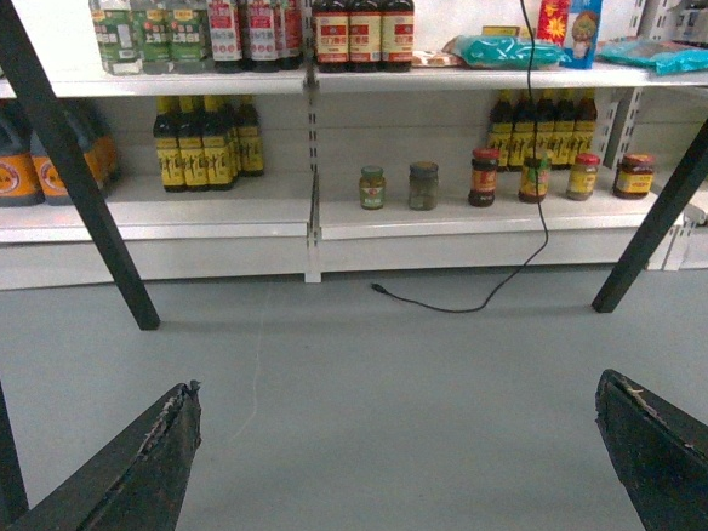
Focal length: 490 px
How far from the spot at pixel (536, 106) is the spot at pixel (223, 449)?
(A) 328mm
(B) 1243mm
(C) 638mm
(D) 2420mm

B

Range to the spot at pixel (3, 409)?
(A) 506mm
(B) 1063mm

A

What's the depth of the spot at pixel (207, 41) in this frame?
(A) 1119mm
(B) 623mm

A

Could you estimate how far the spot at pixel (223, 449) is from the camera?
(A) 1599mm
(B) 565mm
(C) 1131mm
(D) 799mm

D

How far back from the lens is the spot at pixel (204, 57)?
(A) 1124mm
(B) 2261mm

A

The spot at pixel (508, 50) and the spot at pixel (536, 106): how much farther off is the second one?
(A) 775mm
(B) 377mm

B

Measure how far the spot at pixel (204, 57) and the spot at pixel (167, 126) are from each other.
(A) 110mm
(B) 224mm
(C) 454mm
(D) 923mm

B

